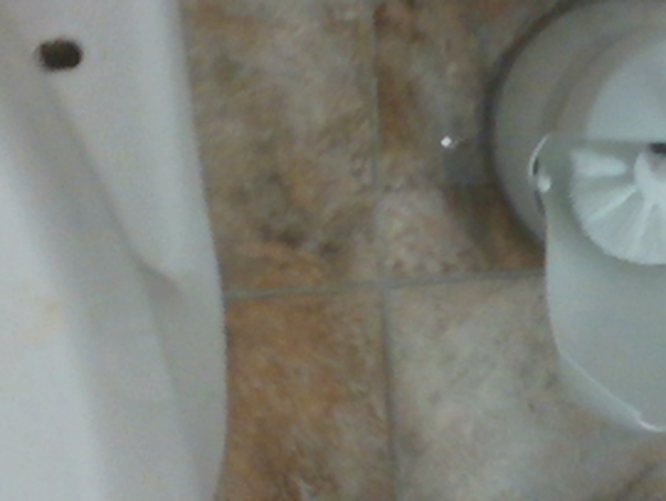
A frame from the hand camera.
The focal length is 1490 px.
Prompt: How far is pixel <484, 206> from me, looking through this camera?
Response: 0.746 meters

Prompt: Is pixel <28, 294> further back in the scene than pixel <435, 6>? Answer yes or no.
Response: no

Prompt: Pixel <585, 492> and pixel <484, 206>: distance?
Response: 0.152 meters

